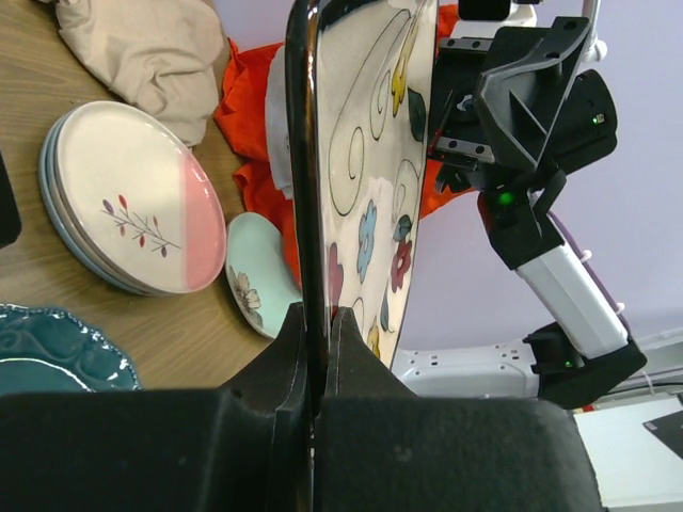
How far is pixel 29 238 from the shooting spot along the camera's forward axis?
333mm

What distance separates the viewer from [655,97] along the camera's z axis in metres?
0.695

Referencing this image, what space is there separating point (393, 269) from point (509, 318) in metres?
0.692

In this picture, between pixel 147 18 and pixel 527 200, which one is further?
pixel 147 18

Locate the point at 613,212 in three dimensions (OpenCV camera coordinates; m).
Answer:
(0.493, -0.089, 0.759)

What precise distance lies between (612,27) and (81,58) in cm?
78.2

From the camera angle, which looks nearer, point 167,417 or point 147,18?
point 167,417

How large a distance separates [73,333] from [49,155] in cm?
15.1

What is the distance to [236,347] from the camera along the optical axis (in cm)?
53.6

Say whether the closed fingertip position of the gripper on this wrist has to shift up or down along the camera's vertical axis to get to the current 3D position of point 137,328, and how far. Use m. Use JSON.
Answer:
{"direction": "down", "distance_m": 0.046}

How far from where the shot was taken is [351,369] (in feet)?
0.284

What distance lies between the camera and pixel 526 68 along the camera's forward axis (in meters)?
0.226

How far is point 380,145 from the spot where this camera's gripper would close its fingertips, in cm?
6.8

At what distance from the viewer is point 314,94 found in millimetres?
77

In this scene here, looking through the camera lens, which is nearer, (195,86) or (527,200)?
(527,200)

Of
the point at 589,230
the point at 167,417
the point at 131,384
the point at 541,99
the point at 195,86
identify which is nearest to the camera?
the point at 167,417

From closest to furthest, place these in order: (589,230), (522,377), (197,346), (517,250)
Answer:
(517,250)
(197,346)
(522,377)
(589,230)

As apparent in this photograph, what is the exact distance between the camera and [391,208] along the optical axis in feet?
0.647

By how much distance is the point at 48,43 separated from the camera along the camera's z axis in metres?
0.411

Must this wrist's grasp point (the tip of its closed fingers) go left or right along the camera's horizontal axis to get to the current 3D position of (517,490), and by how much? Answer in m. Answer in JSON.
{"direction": "right", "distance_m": 0.018}

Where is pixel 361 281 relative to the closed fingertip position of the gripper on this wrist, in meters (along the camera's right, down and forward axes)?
(0.013, -0.011, 0.011)

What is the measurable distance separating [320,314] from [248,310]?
483 mm

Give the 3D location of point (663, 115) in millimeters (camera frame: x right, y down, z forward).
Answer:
(539, -246, 699)

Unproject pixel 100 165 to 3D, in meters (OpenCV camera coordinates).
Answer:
(-0.226, -0.089, 0.385)

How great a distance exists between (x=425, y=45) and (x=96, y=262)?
1.048ft

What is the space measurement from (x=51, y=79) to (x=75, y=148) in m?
0.096

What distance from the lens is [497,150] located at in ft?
0.796
